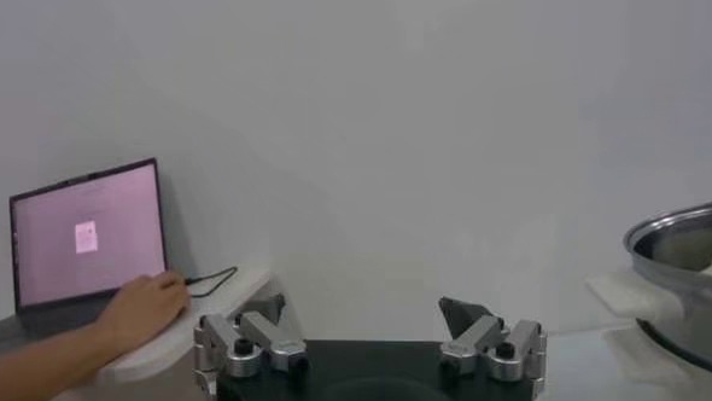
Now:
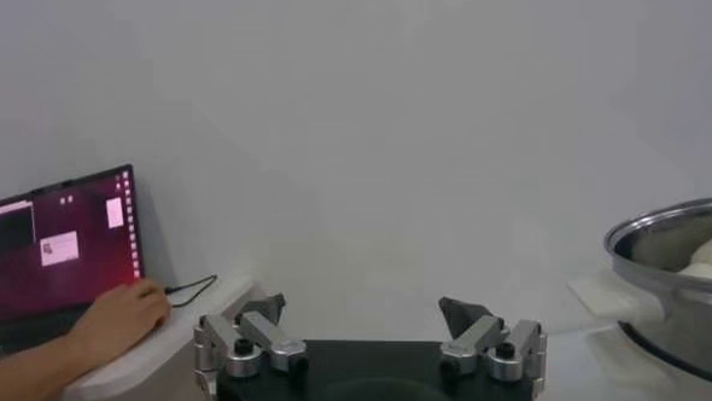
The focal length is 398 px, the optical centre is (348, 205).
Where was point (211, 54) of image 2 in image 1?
[234, 51]
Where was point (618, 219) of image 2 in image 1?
[636, 220]
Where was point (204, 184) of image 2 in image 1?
[226, 177]
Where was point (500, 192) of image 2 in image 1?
[518, 190]
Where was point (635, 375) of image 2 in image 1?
[653, 372]
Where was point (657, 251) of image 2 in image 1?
[677, 251]
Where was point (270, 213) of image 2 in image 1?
[290, 207]
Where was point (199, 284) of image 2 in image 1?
[220, 275]
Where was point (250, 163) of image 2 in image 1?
[270, 158]
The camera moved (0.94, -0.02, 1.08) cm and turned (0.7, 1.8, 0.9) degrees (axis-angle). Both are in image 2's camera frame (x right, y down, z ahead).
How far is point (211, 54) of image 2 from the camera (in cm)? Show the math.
In image 1: (234, 51)
Lens distortion: small
Corrected for the turn = (234, 51) rotated by (-0.7, -1.8, -0.9) degrees = (219, 57)
Shift in x = 219 − 211 = 8 px, too small to triangulate
Estimated depth ≈ 68.8 cm
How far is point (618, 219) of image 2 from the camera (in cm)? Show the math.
In image 1: (636, 220)
Lens distortion: small
Corrected for the turn = (636, 220) rotated by (-0.7, -1.8, -0.9) degrees = (618, 220)
Shift in y = 220 − 219 = 1 px, too small to triangulate
Estimated depth ≈ 61.9 cm
